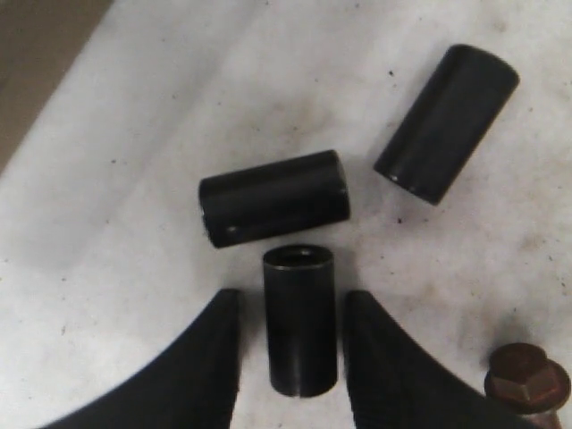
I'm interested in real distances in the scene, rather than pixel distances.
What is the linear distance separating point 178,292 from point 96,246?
26 millimetres

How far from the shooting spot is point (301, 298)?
0.346 ft

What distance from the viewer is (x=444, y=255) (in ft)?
0.41

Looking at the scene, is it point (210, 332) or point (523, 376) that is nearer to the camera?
point (210, 332)

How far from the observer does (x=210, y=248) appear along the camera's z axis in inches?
4.88

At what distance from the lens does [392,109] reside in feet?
0.38

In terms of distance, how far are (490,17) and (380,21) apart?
0.090 feet

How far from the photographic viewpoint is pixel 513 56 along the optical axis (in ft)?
0.37

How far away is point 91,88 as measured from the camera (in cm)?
11.6

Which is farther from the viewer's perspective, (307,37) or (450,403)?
(307,37)

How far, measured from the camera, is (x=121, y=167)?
0.12 meters

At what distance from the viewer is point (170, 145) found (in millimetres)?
118

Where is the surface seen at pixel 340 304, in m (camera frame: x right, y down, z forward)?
(0.015, 0.031, 0.126)

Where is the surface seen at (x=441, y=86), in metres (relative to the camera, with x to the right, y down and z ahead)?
(0.035, -0.025, 0.101)

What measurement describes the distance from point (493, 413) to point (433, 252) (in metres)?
0.06

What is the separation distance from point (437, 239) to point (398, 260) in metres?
0.01

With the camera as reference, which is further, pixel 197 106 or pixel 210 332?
pixel 197 106

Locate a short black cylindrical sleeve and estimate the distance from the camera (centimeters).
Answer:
(300,332), 10.7 centimeters
